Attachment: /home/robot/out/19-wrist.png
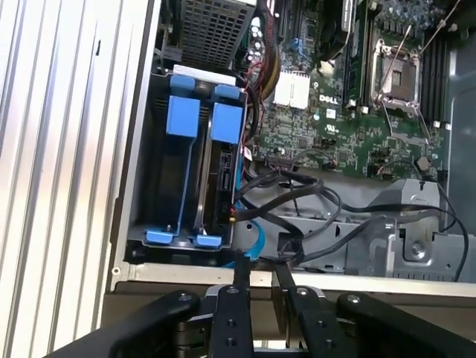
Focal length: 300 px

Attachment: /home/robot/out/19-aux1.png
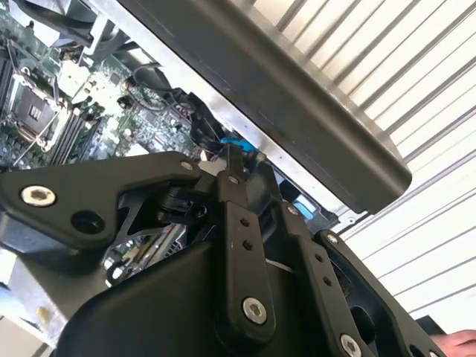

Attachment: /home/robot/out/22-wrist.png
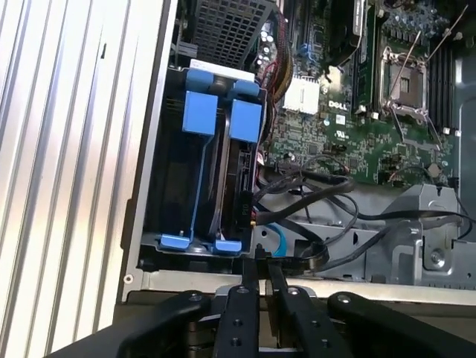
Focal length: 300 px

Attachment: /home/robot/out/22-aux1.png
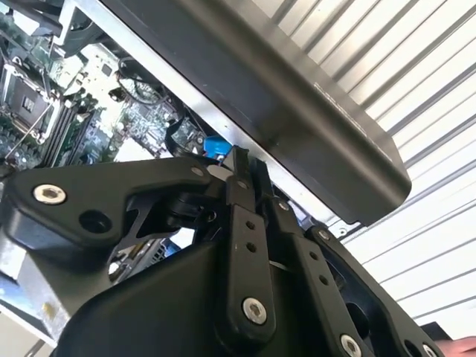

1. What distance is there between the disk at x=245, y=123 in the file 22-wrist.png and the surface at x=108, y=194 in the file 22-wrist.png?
19.0 centimeters
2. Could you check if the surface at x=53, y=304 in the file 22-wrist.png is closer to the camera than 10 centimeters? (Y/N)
N
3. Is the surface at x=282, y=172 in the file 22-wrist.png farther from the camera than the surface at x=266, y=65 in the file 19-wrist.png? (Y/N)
Y
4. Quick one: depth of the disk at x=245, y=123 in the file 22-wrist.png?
19.3 centimeters
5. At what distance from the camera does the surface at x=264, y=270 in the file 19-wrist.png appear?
19.3 centimeters
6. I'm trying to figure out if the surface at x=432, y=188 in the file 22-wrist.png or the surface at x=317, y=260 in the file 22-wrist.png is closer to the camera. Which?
the surface at x=317, y=260 in the file 22-wrist.png
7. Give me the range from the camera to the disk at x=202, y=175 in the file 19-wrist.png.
20.9 centimeters
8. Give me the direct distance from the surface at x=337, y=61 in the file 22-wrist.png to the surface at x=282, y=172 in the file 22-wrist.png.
14.4 centimeters
